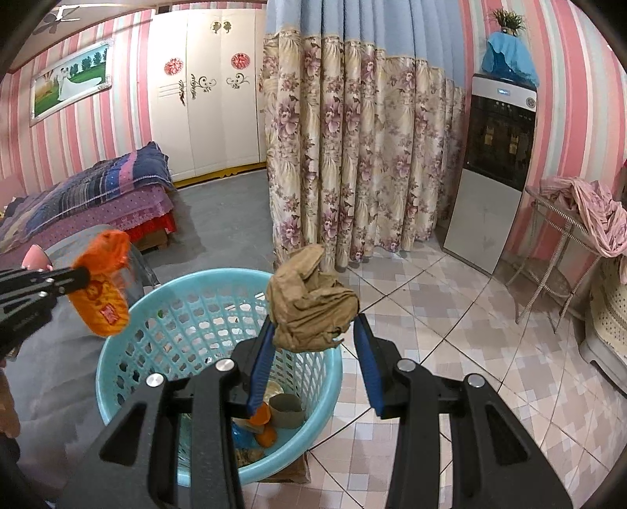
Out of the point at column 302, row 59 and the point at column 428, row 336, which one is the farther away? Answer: The point at column 428, row 336, it's more distant.
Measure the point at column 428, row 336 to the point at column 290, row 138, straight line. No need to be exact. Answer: Estimated: 821mm.
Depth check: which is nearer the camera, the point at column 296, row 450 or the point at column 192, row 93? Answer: The point at column 296, row 450 is nearer.
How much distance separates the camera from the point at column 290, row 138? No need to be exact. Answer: Looks like 654mm.
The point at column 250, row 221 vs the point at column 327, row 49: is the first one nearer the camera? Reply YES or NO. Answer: NO.
